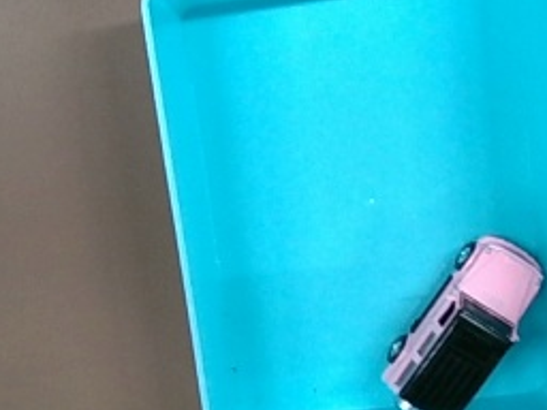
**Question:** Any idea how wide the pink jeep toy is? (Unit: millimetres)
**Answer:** 56

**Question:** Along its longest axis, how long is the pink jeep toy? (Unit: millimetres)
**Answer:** 128

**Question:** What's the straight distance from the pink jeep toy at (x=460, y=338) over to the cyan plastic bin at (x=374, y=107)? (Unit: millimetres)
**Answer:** 166

